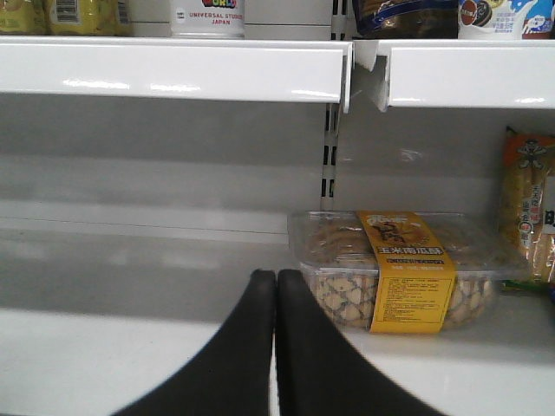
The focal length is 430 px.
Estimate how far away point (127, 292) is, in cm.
53.6
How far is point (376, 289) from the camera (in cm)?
42.8
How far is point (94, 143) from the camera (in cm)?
64.0
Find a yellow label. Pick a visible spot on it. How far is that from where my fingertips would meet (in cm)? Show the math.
Where the fingertips would meet: at (277, 300), depth ≈ 12.0 cm
Yellow label: at (417, 269), depth ≈ 41.4 cm
Forward = object depth - fingertip depth = 41.4 - 12.0 = 29.4 cm
Right of the fingertips ≈ 13.5 cm
Down from the fingertips ≈ 4.2 cm
Distance = sqrt(forward^2 + right^2 + down^2) = sqrt(29.4^2 + 13.5^2 + 4.2^2) = 32.6 cm
